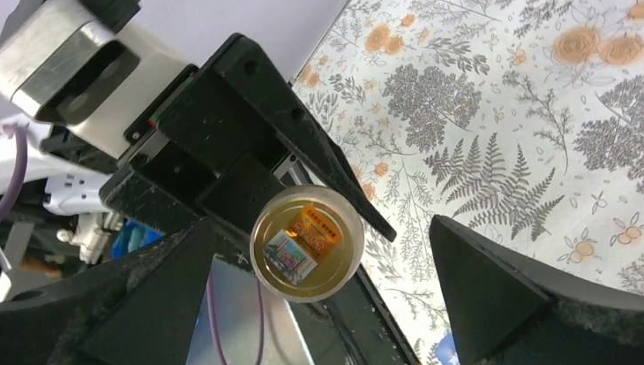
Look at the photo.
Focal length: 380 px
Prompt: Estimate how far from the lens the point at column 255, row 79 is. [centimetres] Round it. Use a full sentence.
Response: From where the picture was taken, the point at column 255, row 79 is about 18 centimetres away.

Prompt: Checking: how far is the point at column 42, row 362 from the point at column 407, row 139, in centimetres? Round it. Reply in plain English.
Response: Straight-line distance, the point at column 42, row 362 to the point at column 407, row 139: 46 centimetres.

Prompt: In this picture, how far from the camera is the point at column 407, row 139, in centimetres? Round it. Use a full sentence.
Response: The camera's distance to the point at column 407, row 139 comes out to 49 centimetres.

